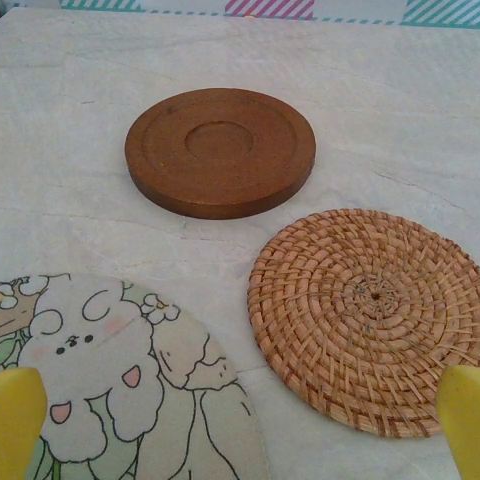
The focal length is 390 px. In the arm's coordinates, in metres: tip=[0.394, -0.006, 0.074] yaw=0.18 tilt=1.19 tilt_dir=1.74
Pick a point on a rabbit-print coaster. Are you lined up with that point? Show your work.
Rabbit-print coaster: at (102, 380)
Where the gripper would land, going straight down: (235, 451)
Error right in the picture ≈ -0.050 m
Error up in the picture ≈ 0.024 m
Picture right, in the arm's axes = (cos(yaw), sin(yaw)) = (cos(0.18), sin(0.18)) = (0.984, 0.179)
Picture up, in the arm's axes = (-sin(yaw), cos(yaw)) = (-0.179, 0.984)
Move = error right × picture right + error up × picture up = -0.050 × (0.984, 0.179) + 0.024 × (-0.179, 0.984) = (-0.053, 0.015) m
Goal = tip + move = (0.394, -0.006) + (-0.053, 0.015) = (0.341, 0.009) m
Distance to move = √((-0.053)² + 0.015²) = 0.055 m
Lined up (within 0.02 m)? 0.055 ≥ 0.02, so no
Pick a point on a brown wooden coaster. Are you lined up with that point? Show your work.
Brown wooden coaster: at (220, 150)
Where the gripper would land, going straight down: (235, 451)
Error right in the picture ≈ -0.008 m
Error up in the picture ≈ 0.155 m
Picture right, in the arm's axes = (cos(yaw), sin(yaw)) = (cos(0.18), sin(0.18)) = (0.984, 0.179)
Picture up, in the arm's axes = (-sin(yaw), cos(yaw)) = (-0.179, 0.984)
Move = error right × picture right + error up × picture up = -0.008 × (0.984, 0.179) + 0.155 × (-0.179, 0.984) = (-0.036, 0.151) m
Goal = tip + move = (0.394, -0.006) + (-0.036, 0.151) = (0.358, 0.145) m
Distance to move = √((-0.036)² + 0.151²) = 0.155 m
Lined up (within 0.02 m)? 0.155 ≥ 0.02, so no
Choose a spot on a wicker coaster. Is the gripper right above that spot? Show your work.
Wicker coaster: at (377, 315)
Where the gripper would land, going straight down: (235, 451)
Error right in the picture ≈ 0.059 m
Error up in the picture ≈ 0.050 m
Picture right, in the arm's axes = (cos(yaw), sin(yaw)) = (cos(0.18), sin(0.18)) = (0.984, 0.179)
Picture up, in the arm's axes = (-sin(yaw), cos(yaw)) = (-0.179, 0.984)
Move = error right × picture right + error up × picture up = 0.059 × (0.984, 0.179) + 0.050 × (-0.179, 0.984) = (0.049, 0.060) m
Goal = tip + move = (0.394, -0.006) + (0.049, 0.060) = (0.443, 0.054) m
Distance to move = √(0.049² + 0.060²) = 0.077 m
Lined up (within 0.02 m)? 0.077 ≥ 0.02, so no
